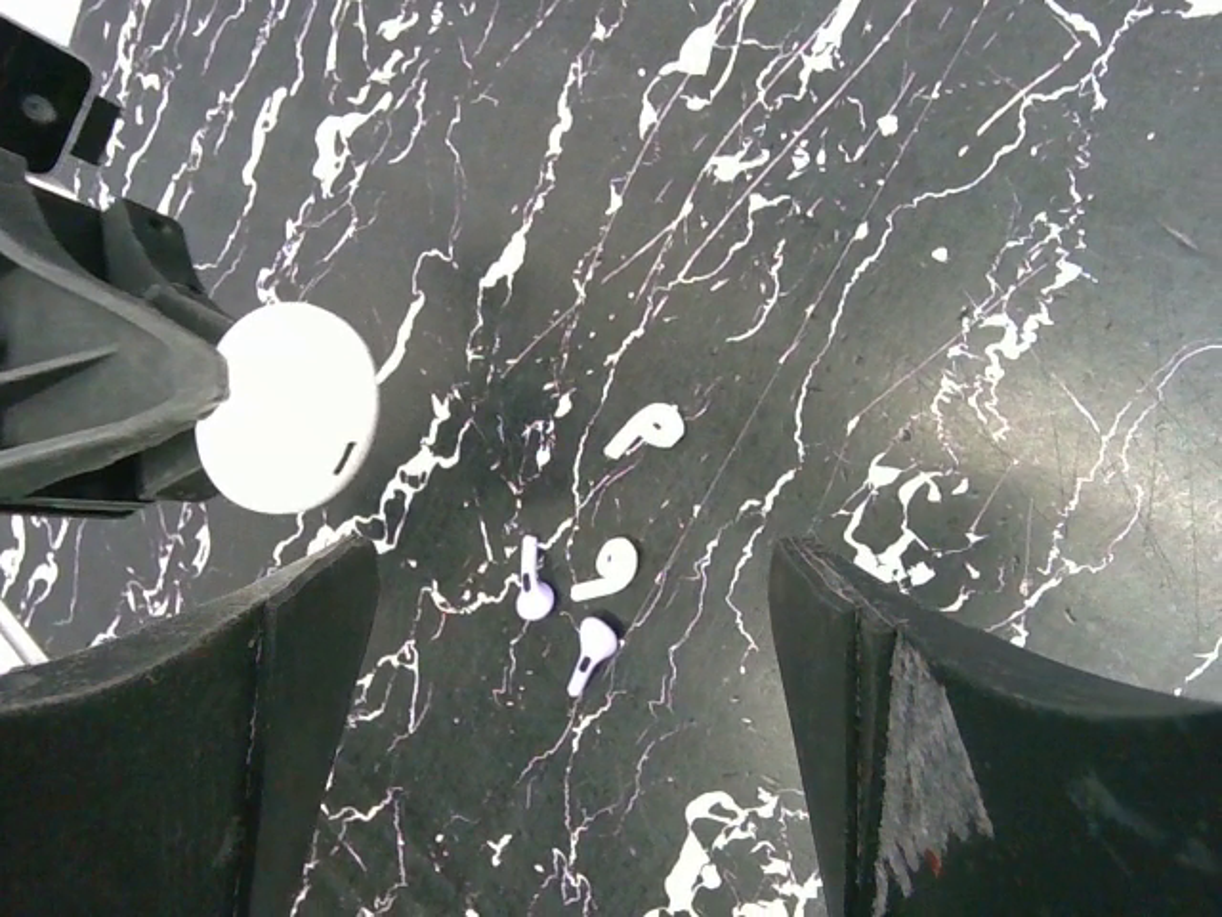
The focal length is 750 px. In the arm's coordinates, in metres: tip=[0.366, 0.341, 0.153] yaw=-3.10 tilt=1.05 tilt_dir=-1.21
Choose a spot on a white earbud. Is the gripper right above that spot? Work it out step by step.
White earbud: pixel (655, 425)
Where the gripper would land: (761, 541)
Error right in the picture ≈ -0.035 m
Error up in the picture ≈ 0.043 m
Picture right, in the arm's axes = (cos(yaw), sin(yaw)) = (cos(-3.10), sin(-3.10)) = (-0.999, -0.042)
Picture up, in the arm's axes = (-sin(yaw), cos(yaw)) = (0.042, -0.999)
Move = error right × picture right + error up × picture up = -0.035 × (-0.999, -0.042) + 0.043 × (0.042, -0.999) = (0.037, -0.041) m
New position = tip + move = (0.366, 0.341) + (0.037, -0.041) = (0.403, 0.300) m
Length of the move = √(0.037² + (-0.041)²) = 0.055 m
Lined up (within 0.02 m)? 0.055 ≥ 0.02, so no
